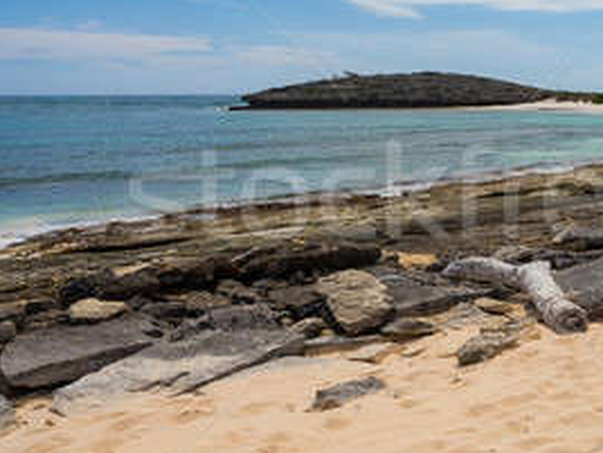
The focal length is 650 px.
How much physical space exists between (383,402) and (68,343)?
124 inches

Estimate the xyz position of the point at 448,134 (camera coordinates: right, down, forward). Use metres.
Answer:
(8.97, -5.61, 38.60)

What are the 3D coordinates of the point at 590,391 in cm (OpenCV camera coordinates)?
(205, 118, 439)

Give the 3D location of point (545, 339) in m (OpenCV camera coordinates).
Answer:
(2.19, 1.02, 5.61)

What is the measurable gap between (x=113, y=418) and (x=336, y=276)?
3138 millimetres

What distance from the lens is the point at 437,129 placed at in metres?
43.3

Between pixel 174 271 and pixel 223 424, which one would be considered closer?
pixel 223 424

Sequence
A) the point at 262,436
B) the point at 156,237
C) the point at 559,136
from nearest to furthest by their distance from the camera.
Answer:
1. the point at 262,436
2. the point at 156,237
3. the point at 559,136

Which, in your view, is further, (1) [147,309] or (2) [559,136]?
(2) [559,136]

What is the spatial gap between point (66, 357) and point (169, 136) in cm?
3743

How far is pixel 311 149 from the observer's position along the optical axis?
31262 millimetres

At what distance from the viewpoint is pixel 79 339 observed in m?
6.62

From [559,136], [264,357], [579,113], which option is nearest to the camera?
[264,357]

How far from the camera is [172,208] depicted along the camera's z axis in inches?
655

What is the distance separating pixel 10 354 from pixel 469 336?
13.3ft

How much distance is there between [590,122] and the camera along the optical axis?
44581 mm

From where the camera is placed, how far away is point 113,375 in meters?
5.96

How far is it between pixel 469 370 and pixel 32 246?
31.9 ft

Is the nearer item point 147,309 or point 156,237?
point 147,309

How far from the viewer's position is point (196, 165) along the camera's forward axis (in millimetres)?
26421

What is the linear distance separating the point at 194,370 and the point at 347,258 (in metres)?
3.42

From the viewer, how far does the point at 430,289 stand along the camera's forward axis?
7.29 m

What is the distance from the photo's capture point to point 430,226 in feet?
37.3
